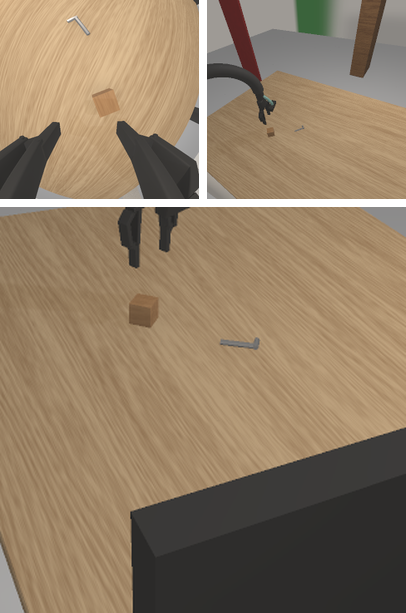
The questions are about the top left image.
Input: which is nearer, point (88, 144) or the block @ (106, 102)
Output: block @ (106, 102)
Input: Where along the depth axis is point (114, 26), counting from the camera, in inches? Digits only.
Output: 6.8
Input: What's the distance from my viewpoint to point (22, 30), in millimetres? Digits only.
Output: 148
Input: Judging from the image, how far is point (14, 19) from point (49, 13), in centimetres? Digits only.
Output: 13.0
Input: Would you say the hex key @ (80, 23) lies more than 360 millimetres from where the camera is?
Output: Nope
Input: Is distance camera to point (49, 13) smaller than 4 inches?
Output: Nope
